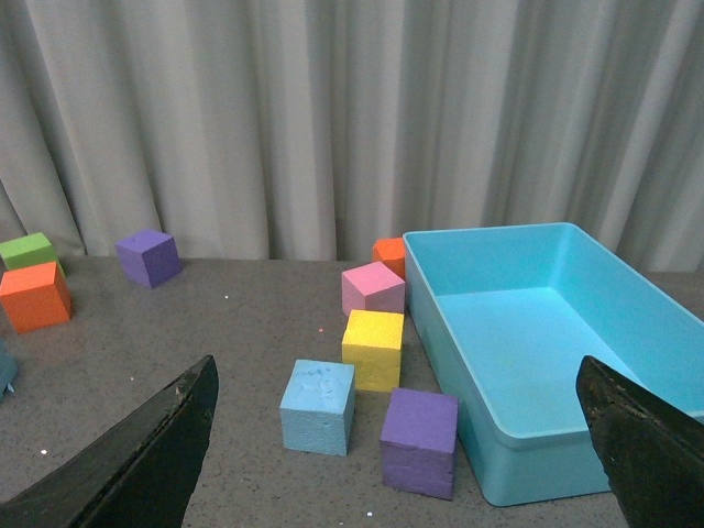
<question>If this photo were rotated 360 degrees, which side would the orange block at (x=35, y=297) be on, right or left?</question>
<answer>left</answer>
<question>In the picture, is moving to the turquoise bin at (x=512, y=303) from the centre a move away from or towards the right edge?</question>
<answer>towards</answer>
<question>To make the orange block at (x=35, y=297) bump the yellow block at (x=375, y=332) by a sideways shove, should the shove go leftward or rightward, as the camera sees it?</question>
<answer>rightward</answer>
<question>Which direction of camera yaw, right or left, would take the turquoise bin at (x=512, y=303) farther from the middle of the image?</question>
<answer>left</answer>
